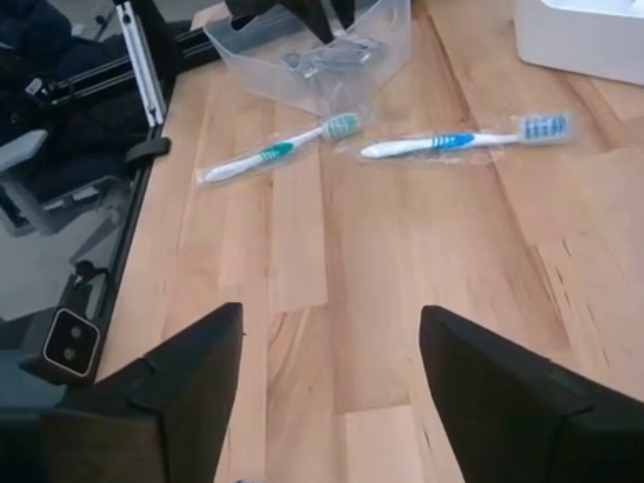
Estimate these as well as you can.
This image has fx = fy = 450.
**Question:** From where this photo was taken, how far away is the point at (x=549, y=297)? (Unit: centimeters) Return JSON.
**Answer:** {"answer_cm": 27.6}

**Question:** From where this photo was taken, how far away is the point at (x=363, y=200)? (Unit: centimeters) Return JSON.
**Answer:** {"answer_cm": 36.8}

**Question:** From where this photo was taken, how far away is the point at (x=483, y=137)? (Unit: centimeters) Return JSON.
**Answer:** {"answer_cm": 36.0}

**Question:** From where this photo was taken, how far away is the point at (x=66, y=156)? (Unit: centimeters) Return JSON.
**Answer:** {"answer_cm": 71.1}

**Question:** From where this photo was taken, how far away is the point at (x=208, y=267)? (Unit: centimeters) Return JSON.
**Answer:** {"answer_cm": 37.7}

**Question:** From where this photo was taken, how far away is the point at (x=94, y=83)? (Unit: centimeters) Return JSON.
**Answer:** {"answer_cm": 65.7}

